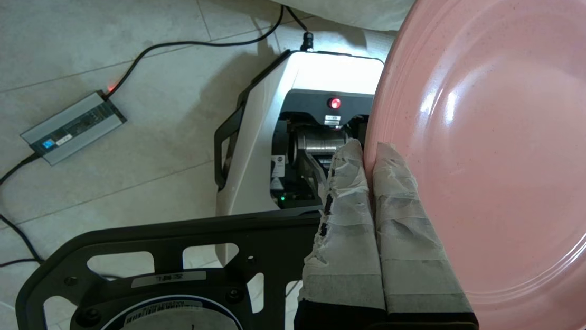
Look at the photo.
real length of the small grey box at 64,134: 21.7 cm
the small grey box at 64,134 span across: 9.7 cm
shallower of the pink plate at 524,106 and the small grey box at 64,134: The pink plate
